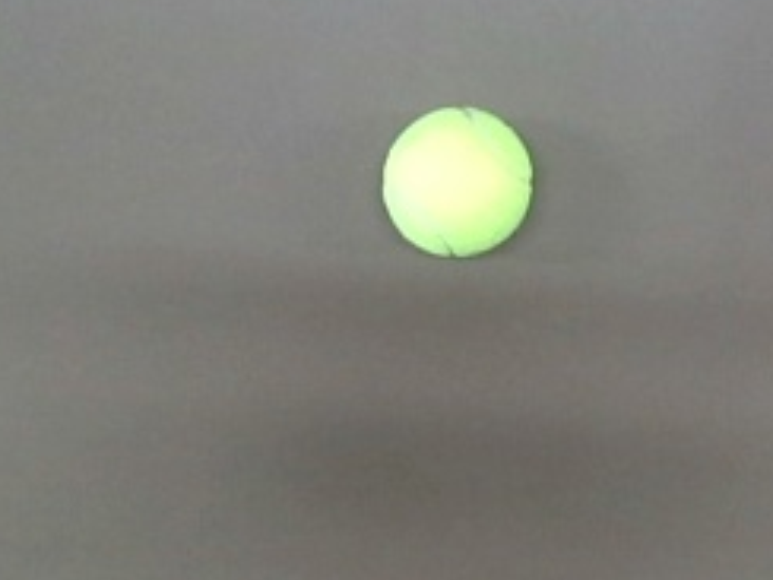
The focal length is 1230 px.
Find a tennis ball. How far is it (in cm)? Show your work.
Location: (460, 169)
Edge pixels: (384, 182), (530, 182)
Apparent size = 530 - 384 = 146 px
Real size ≈ 6.3 cm
Distance = focal length · real size / apparent size = 1230 · 6.3 / 146 = 53.1 cm
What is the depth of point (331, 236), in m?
0.581
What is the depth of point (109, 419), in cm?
59.3
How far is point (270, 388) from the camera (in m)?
0.590
